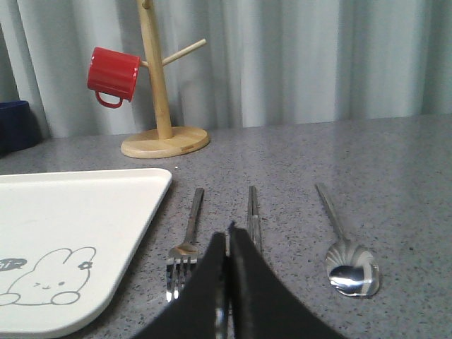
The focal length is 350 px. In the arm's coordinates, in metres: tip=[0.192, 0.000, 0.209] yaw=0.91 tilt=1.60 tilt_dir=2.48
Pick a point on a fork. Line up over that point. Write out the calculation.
Fork: at (188, 236)
Where the gripper would land: below the image
Error right in the image ≈ -0.046 m
Error up in the image ≈ 0.180 m
Image right, in the arm's axes = (cos(yaw), sin(yaw)) = (cos(0.91), sin(0.91)) = (0.614, 0.790)
Image up, in the arm's axes = (-sin(yaw), cos(yaw)) = (-0.790, 0.614)
Move = error right * image right + error up * image up = -0.046 * (0.614, 0.790) + 0.180 * (-0.790, 0.614) = (-0.170, 0.074) m
New position = tip + move = (0.192, 0.000) + (-0.170, 0.074) = (0.022, 0.074) m
Distance to move = sqrt((-0.170)^2 + 0.074^2) = 0.185 m
Lined up before the move (within 0.02 m)? 0.185 >= 0.02, so no
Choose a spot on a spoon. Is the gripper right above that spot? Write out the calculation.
Spoon: at (347, 260)
Where the gripper would land: below the image
Error right in the image ≈ 0.082 m
Error up in the image ≈ 0.131 m
Image right, in the arm's axes = (cos(yaw), sin(yaw)) = (cos(0.91), sin(0.91)) = (0.614, 0.790)
Image up, in the arm's axes = (-sin(yaw), cos(yaw)) = (-0.790, 0.614)
Move = error right * image right + error up * image up = 0.082 * (0.614, 0.790) + 0.131 * (-0.790, 0.614) = (-0.053, 0.145) m
New position = tip + move = (0.192, 0.000) + (-0.053, 0.145) = (0.139, 0.145) m
Distance to move = sqrt((-0.053)^2 + 0.145^2) = 0.154 m
Lined up (within 0.02 m)? 0.154 >= 0.02, so no
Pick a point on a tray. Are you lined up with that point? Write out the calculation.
Tray: at (70, 212)
Where the gripper would land: below the image
Error right in the image ≈ -0.182 m
Error up in the image ≈ 0.246 m
Image right, in the arm's axes = (cos(yaw), sin(yaw)) = (cos(0.91), sin(0.91)) = (0.614, 0.790)
Image up, in the arm's axes = (-sin(yaw), cos(yaw)) = (-0.790, 0.614)
Move = error right * image right + error up * image up = -0.182 * (0.614, 0.790) + 0.246 * (-0.790, 0.614) = (-0.306, 0.007) m
New position = tip + move = (0.192, 0.000) + (-0.306, 0.007) = (-0.114, 0.007) m
Distance to move = sqrt((-0.306)^2 + 0.007^2) = 0.306 m
Lined up (within 0.02 m)? 0.306 >= 0.02, so no
